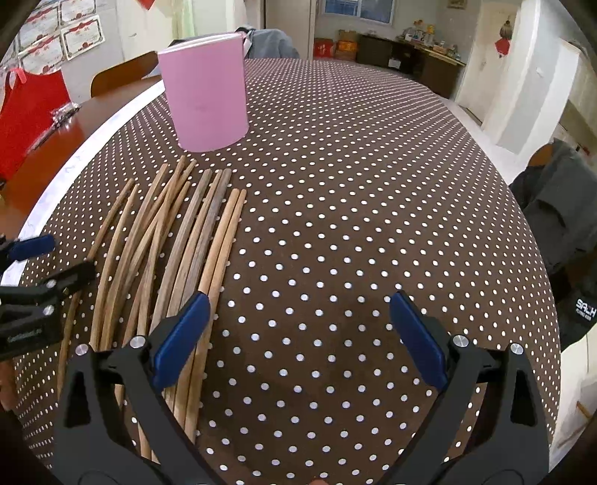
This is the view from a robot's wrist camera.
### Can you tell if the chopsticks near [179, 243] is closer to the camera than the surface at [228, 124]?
Yep

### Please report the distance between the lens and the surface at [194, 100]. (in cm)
The depth is 16.3 cm.

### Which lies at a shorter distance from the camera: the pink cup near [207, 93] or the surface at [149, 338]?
Pretty sure it's the surface at [149, 338].

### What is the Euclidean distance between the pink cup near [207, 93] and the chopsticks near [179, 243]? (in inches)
Approximately 4.9 in.

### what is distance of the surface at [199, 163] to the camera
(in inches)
Looks like 8.2 in.

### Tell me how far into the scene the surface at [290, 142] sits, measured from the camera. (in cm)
Somewhere near 24.0 cm.

